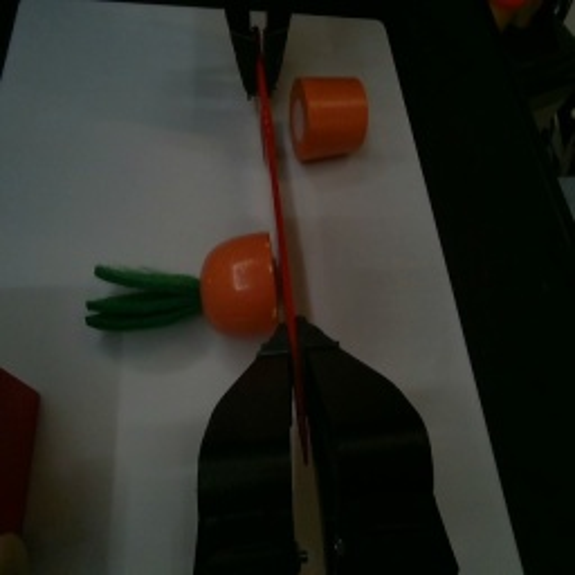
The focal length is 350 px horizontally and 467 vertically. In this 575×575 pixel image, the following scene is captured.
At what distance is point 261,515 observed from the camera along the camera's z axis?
70 millimetres

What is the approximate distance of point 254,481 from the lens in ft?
0.23

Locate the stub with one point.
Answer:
(333,120)

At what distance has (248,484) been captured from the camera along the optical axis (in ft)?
0.23
